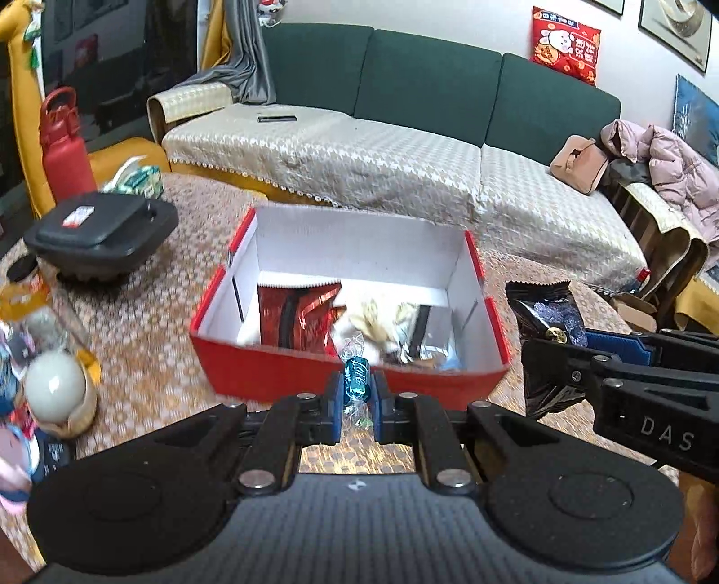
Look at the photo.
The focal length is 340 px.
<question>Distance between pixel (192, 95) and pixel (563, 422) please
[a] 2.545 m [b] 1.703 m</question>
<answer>[b]</answer>
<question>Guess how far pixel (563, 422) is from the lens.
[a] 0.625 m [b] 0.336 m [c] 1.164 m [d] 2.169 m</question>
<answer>[b]</answer>
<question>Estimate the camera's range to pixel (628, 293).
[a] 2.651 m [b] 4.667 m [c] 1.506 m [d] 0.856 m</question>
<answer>[d]</answer>
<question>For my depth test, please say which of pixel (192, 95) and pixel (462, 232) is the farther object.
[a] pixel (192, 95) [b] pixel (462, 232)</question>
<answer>[a]</answer>
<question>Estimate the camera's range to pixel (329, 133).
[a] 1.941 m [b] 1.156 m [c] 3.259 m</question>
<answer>[b]</answer>
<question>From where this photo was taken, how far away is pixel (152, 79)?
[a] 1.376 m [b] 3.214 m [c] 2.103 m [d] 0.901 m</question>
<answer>[a]</answer>
